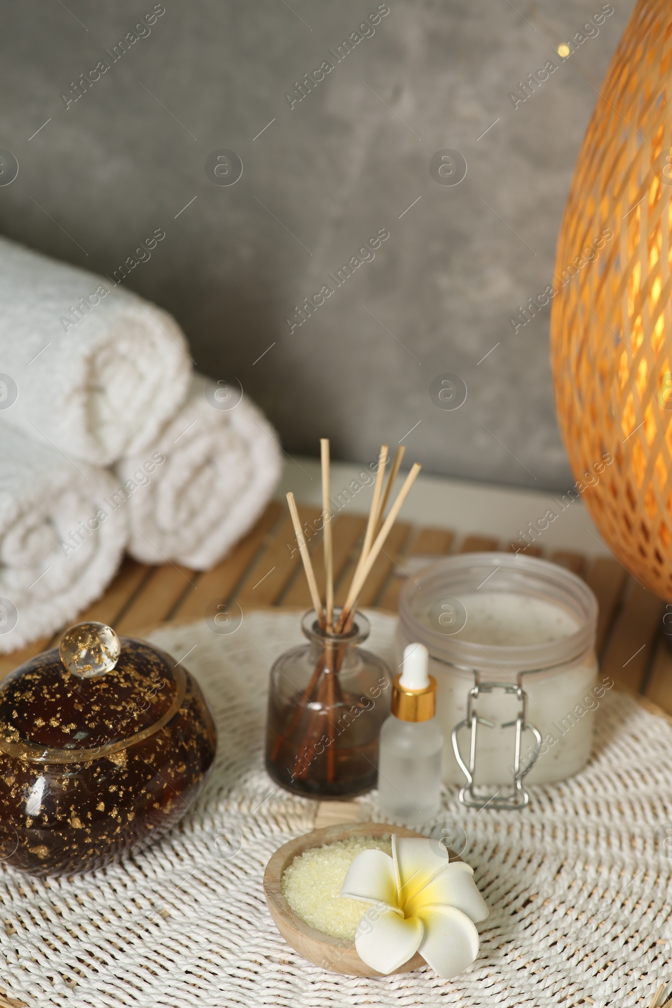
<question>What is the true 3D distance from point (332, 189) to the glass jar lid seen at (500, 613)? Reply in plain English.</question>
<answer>That's roughly 41.9 centimeters.</answer>
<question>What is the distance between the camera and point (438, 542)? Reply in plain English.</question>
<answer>Its depth is about 108.8 centimeters.</answer>
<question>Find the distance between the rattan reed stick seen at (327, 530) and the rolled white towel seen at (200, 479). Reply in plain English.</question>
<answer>I'd say 28.1 centimeters.</answer>
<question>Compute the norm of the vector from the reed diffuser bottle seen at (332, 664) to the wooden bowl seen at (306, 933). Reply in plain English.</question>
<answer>My estimate is 14.7 centimeters.</answer>
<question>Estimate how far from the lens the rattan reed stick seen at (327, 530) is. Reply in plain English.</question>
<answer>It's about 75.6 centimeters away.</answer>
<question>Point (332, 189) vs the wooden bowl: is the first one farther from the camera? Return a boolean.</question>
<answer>true</answer>
